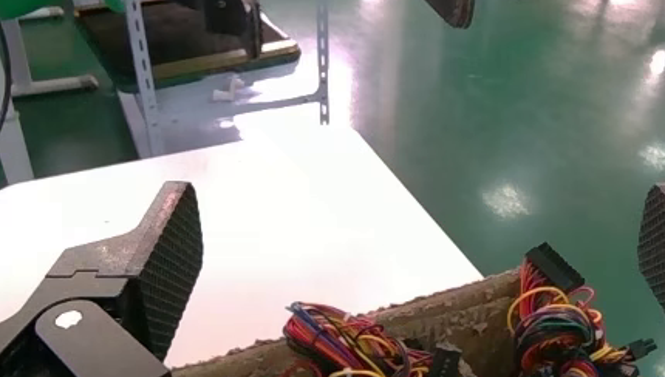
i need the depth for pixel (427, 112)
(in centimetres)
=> ~241.5 cm
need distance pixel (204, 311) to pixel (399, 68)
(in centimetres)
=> ~202.0 cm
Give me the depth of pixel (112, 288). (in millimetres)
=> ~109 mm
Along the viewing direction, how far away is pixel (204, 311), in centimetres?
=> ~80.3 cm
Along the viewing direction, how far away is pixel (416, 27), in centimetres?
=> ~298.2 cm
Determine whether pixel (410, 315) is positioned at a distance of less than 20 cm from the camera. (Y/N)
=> N
